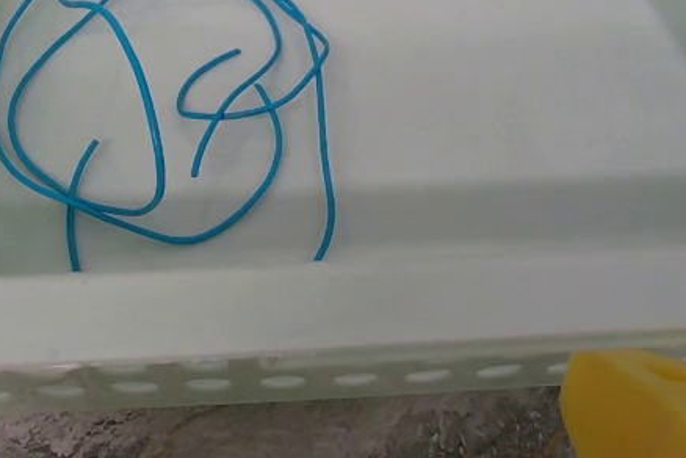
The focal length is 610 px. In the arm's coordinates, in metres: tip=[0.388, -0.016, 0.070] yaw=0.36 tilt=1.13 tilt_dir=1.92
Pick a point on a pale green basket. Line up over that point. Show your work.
Pale green basket: pixel (224, 305)
Going straight down, the gripper lands at: (262, 380)
Offset right in the picture ≈ -0.004 m
Offset up in the picture ≈ 0.000 m
Picture right, in the arm's axes = (cos(yaw), sin(yaw)) = (cos(0.36), sin(0.36)) = (0.936, 0.352)
Picture up, in the arm's axes = (-sin(yaw), cos(yaw)) = (-0.352, 0.936)
Move = offset right × picture right + offset up × picture up = -0.004 × (0.936, 0.352) + 0.000 × (-0.352, 0.936) = (-0.004, -0.001) m
New position = tip + move = (0.388, -0.016) + (-0.004, -0.001) = (0.384, -0.017) m
Distance to move = √((-0.004)² + (-0.001)²) = 0.004 m
Lined up before the move (within 0.02 m)? 0.004 < 0.02, so yes
